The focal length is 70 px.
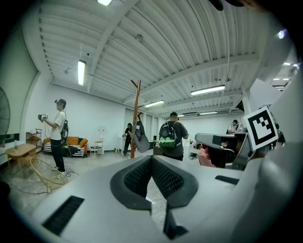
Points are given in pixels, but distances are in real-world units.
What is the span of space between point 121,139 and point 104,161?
6.586 ft

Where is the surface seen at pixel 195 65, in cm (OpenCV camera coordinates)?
(138.5, -178.3, 172.4)

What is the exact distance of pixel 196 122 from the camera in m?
5.722

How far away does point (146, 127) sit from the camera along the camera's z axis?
6605mm

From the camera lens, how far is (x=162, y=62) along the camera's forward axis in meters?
1.793

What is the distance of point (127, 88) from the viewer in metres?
3.225

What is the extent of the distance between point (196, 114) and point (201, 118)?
574mm

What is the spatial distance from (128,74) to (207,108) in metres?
5.739

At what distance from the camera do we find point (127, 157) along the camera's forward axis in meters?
3.638

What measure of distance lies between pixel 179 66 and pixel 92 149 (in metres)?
5.146

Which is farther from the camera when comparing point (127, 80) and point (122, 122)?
point (122, 122)

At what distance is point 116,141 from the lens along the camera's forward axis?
174.60 inches

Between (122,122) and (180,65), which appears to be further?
(122,122)

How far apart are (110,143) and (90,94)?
3214mm

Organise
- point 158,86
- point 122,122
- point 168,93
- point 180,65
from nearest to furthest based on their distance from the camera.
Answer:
1. point 180,65
2. point 158,86
3. point 168,93
4. point 122,122

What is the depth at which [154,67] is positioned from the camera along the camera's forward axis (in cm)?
203.7

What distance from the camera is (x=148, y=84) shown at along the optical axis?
2.933 metres

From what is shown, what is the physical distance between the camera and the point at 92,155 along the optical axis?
108.75 inches

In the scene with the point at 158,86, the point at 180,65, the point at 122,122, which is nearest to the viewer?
the point at 180,65

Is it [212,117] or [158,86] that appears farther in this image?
[212,117]

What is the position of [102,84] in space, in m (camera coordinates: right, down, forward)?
(-2.316, -1.736, 2.750)

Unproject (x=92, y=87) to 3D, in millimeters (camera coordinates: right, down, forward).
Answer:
(-3103, -1748, 2872)

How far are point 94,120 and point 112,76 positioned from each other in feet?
8.632
